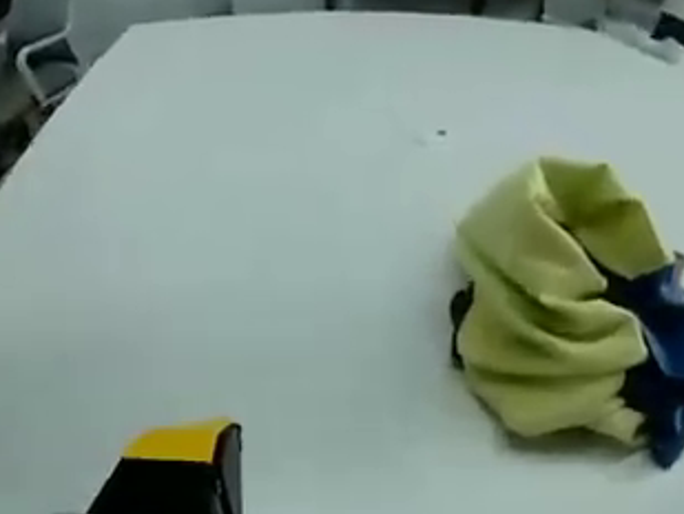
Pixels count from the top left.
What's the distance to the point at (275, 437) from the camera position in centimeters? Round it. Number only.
23
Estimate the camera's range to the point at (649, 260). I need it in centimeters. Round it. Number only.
21
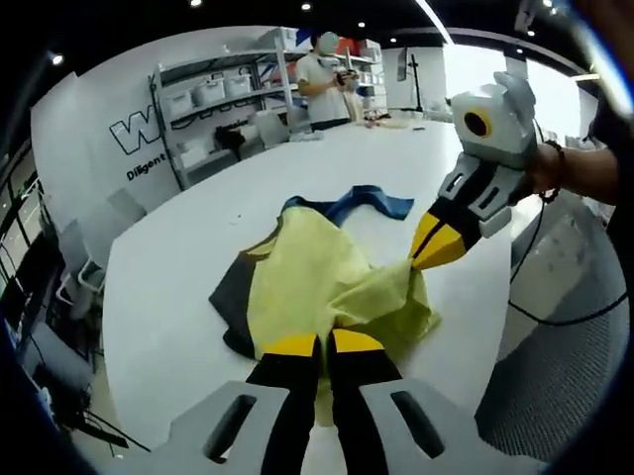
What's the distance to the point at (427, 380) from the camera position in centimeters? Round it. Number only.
17
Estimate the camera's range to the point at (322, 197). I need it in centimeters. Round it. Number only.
52
